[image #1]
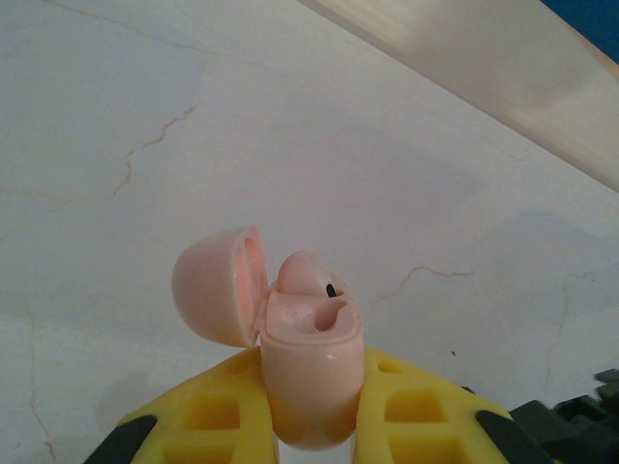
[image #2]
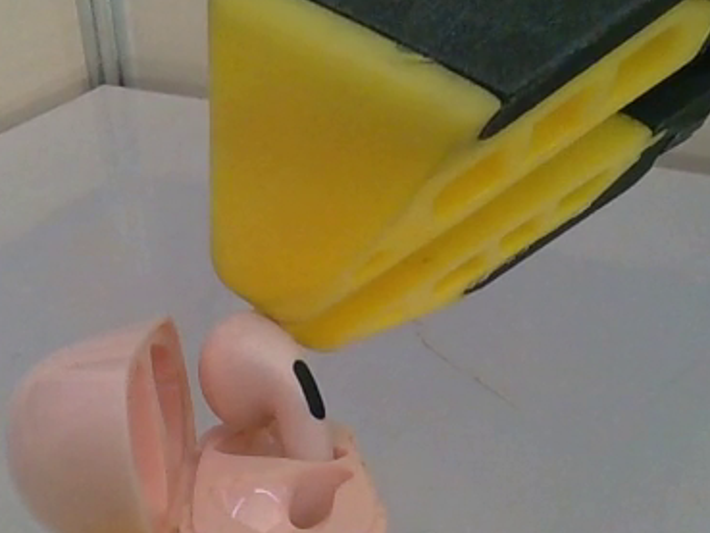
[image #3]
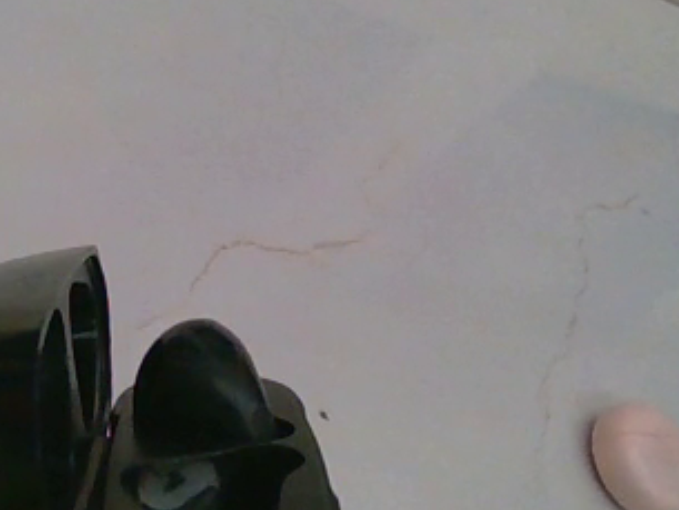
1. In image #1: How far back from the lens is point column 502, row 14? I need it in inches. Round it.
18 inches.
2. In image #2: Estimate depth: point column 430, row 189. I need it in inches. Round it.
3 inches.
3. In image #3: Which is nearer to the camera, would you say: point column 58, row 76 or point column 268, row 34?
Point column 58, row 76.
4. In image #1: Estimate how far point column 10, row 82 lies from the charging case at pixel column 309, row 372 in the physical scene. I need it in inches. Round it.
10 inches.
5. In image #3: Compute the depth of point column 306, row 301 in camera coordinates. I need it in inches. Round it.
13 inches.
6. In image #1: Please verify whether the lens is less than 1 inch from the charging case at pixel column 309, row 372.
No.
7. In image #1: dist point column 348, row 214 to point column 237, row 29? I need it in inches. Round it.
8 inches.
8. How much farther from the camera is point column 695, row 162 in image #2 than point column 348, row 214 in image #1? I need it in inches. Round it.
14 inches.
